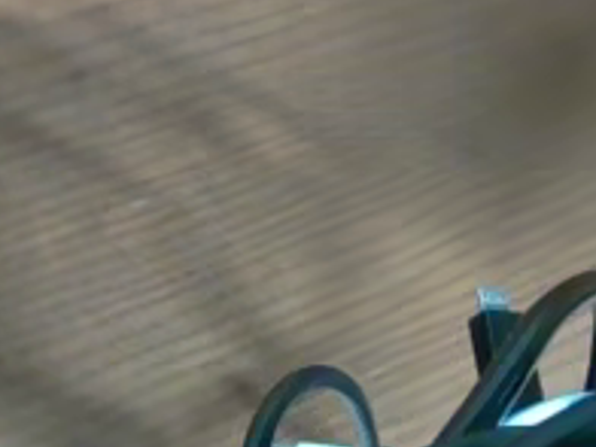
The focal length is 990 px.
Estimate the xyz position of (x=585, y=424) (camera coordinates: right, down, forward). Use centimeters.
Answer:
(2.4, 1.7, 8.2)

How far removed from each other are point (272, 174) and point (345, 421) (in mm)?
69

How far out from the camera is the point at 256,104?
0.27m

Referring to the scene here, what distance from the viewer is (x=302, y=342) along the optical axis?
0.26 m

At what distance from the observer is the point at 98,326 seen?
0.24m

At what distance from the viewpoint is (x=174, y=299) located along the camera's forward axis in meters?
0.25

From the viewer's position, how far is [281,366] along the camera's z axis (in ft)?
0.84

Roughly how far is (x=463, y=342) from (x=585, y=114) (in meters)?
0.09

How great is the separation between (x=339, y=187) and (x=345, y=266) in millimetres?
22

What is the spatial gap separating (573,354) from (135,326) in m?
0.13

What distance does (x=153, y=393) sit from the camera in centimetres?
24.1

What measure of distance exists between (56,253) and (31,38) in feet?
0.18

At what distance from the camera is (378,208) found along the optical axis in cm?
28.0

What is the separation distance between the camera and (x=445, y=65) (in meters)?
0.30

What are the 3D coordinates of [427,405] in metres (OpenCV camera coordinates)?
(0.036, 0.051, 0.270)

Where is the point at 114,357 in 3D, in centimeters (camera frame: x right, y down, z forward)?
(-4.5, 3.3, 24.0)

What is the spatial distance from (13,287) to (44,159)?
0.03m

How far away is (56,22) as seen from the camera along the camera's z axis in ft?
0.84
